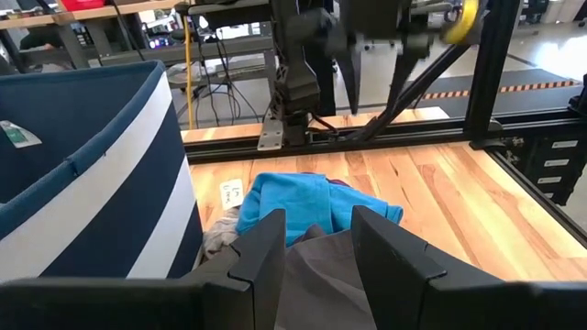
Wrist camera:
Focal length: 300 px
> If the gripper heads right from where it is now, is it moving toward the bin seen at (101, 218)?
no
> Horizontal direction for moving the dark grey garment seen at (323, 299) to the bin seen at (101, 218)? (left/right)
left
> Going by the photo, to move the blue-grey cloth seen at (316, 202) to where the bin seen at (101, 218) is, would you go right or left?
left
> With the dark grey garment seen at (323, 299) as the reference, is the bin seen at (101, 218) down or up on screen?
up
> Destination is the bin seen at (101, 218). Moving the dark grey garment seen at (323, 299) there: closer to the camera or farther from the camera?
closer
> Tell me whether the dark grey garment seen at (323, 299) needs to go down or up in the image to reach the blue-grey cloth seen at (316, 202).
up
